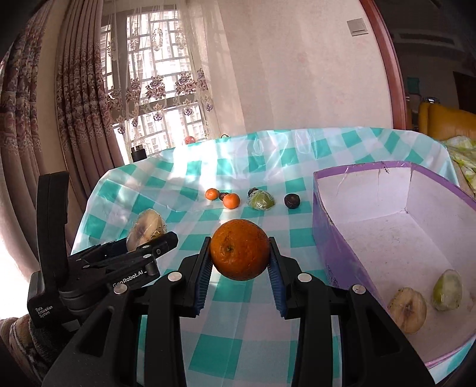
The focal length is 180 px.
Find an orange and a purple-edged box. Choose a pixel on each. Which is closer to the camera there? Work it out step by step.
Orange: pixel (238, 245), depth: about 9.7 cm
Purple-edged box: pixel (390, 225), depth: about 26.7 cm
Comparison: 9.7 < 26.7
Closer: orange
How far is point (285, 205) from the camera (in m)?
0.440
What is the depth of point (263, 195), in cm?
44.6
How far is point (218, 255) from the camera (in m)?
0.098
